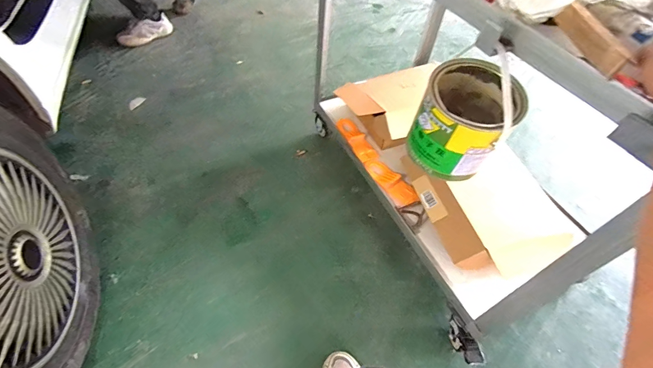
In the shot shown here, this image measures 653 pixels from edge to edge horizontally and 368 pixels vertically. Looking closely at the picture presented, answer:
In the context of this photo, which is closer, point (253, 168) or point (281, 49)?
point (253, 168)

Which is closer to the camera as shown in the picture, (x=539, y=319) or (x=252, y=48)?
(x=539, y=319)

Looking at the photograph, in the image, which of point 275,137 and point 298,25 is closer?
point 275,137

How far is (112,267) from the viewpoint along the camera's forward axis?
94.1 cm

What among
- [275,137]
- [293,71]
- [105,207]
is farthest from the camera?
[293,71]

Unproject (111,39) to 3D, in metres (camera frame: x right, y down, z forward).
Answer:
(-1.030, -0.691, 1.596)

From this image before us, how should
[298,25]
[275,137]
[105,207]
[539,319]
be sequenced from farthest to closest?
[298,25] > [275,137] > [105,207] > [539,319]

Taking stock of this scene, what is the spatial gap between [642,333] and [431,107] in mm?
404

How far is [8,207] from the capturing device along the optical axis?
62.0cm

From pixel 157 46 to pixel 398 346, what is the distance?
65.84 inches

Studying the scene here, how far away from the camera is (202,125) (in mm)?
1308

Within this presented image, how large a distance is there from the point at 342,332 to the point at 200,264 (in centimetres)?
44.8

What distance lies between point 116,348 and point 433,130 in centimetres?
89.3

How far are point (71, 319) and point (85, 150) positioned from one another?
2.225ft

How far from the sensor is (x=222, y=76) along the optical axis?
1525mm

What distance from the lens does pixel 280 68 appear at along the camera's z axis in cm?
154.8

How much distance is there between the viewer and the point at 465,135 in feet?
1.721

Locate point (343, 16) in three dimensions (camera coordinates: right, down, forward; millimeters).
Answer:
(101, -967, 1917)

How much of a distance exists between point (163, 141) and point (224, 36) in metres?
0.730

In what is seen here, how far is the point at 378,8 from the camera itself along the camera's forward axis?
200.4 centimetres

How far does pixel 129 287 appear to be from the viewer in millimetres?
909

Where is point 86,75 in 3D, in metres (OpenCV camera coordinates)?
(-1.044, -0.473, 1.447)

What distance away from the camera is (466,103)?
0.662 m
